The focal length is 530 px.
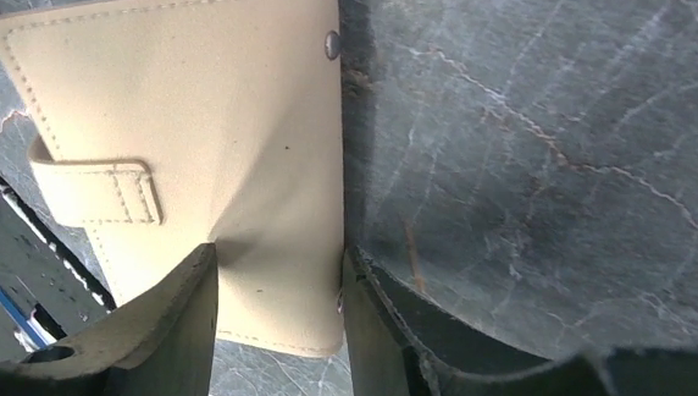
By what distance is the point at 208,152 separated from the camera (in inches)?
5.15

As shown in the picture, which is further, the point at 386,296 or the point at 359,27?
the point at 359,27

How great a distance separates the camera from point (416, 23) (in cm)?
12.9

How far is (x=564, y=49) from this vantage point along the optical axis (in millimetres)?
118

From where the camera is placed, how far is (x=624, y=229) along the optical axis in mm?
124

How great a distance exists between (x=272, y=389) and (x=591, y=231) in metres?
0.119

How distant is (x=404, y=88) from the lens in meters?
0.135

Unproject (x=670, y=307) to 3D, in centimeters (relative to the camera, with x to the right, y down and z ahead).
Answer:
(7.0, 2.4, 12.5)

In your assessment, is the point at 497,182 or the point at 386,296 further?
the point at 497,182

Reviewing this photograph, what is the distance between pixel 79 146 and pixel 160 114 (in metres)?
0.028

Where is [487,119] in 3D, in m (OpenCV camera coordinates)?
(0.032, -0.019, 0.129)

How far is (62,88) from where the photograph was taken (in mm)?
127

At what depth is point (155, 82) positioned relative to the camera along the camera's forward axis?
12.3 centimetres

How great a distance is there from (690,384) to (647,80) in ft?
0.307

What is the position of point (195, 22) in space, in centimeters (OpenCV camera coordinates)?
(-3.5, -4.0, 11.6)

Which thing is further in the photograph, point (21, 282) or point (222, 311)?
point (21, 282)

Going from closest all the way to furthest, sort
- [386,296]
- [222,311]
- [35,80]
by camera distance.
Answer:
[386,296] < [35,80] < [222,311]

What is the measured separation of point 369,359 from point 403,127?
0.063m

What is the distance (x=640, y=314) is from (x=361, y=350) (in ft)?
0.220

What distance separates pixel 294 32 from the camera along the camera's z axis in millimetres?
119

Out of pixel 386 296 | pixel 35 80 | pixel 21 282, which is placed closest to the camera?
pixel 386 296

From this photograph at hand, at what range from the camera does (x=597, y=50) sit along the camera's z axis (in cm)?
11.6
